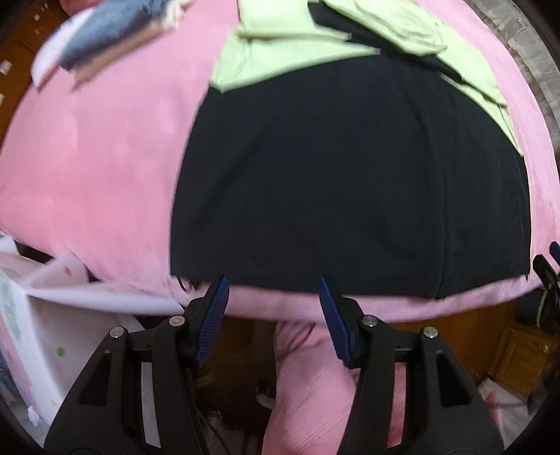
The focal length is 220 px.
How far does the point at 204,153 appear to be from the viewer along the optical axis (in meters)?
0.218

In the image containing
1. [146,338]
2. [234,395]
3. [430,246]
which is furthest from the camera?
[234,395]

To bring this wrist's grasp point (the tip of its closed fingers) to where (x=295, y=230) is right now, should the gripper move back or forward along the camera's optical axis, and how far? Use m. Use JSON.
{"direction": "forward", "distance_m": 0.072}

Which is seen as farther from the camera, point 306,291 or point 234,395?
point 234,395

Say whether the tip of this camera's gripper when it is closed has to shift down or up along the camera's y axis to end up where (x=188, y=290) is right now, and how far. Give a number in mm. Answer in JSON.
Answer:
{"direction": "down", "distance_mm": 36}

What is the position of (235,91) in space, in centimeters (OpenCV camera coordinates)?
(-5.1, -16.3, 22.2)

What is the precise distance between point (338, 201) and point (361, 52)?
9.03 inches

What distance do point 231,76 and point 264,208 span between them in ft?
0.604

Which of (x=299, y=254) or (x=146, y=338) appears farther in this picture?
(x=299, y=254)

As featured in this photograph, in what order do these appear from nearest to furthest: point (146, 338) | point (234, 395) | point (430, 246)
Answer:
point (146, 338)
point (430, 246)
point (234, 395)

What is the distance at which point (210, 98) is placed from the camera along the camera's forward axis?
8.91 inches

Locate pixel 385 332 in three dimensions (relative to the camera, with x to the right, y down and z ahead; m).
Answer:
(0.039, 0.038, 0.063)

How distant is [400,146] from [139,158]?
1.055 feet

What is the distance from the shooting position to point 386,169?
0.651ft

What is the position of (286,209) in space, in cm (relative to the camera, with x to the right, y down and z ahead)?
(0.8, -1.6, 20.4)

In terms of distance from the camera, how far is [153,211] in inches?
8.88

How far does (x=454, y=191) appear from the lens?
189mm

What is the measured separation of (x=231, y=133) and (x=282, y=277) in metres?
0.161

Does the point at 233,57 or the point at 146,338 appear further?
the point at 233,57

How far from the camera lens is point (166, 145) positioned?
23.5cm

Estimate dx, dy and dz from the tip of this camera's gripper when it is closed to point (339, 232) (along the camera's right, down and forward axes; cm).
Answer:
(5.9, -2.8, 6.8)

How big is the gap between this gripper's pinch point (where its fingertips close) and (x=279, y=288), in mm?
77

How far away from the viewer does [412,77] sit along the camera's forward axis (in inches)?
8.04

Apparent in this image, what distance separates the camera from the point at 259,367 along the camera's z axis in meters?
0.744

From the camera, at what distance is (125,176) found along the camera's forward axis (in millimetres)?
234

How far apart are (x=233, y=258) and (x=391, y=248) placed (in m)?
0.156

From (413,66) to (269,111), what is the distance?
24.1 centimetres
